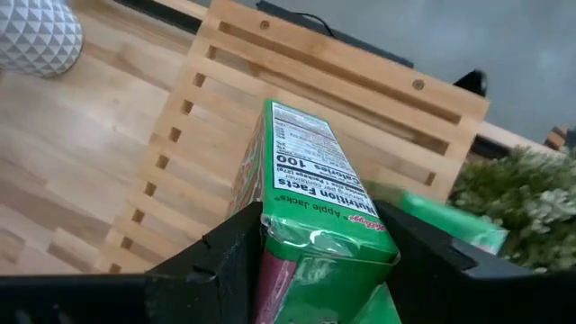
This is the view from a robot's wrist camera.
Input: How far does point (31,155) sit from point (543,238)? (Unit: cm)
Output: Around 65.5 cm.
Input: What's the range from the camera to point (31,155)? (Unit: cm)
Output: Around 47.0 cm.
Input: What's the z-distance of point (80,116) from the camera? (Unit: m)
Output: Around 0.462 m.
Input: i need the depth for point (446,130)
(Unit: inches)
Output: Around 9.2 in.
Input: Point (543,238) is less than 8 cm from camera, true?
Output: Nope.
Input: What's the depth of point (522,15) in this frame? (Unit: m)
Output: Around 1.187 m.
